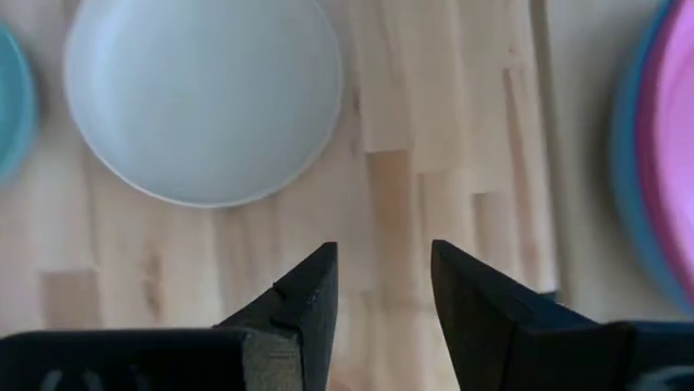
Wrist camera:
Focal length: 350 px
Along the image's vertical axis, the round matte magenta plate at pixel 666,113 is displaced from the blue plate at pixel 627,189 in this direction: up.
In the frame, the round matte magenta plate at pixel 666,113 relative to the matte cream plate at pixel 203,79 is on the right.
The horizontal direction the matte cream plate at pixel 203,79 must move in the image to reach the blue plate at pixel 627,189 is right.
Pushing the matte cream plate at pixel 203,79 to the blue plate at pixel 627,189 moves it, in depth from the camera, closer
Pushing the round matte magenta plate at pixel 666,113 to the matte cream plate at pixel 203,79 moves it, in depth from the camera, farther
